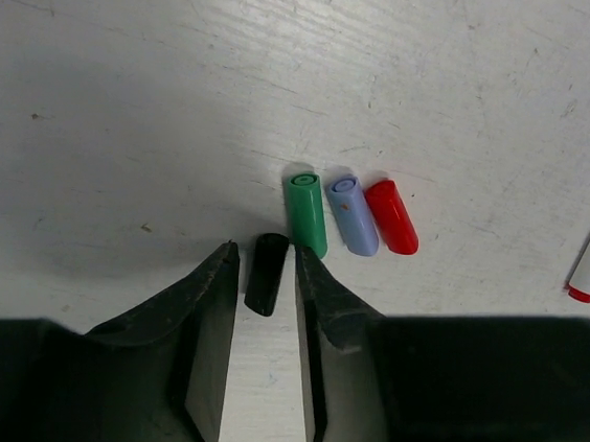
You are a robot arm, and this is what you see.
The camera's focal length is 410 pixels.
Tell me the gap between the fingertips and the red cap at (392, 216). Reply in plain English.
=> From the fingertips, the distance to the red cap at (392, 216) comes to 1.9 in.
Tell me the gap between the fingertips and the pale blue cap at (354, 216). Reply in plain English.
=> From the fingertips, the distance to the pale blue cap at (354, 216) comes to 1.4 in.
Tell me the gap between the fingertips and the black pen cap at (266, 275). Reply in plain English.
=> From the fingertips, the distance to the black pen cap at (266, 275) comes to 0.4 in.
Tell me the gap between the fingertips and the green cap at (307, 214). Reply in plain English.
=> From the fingertips, the distance to the green cap at (307, 214) comes to 0.8 in.
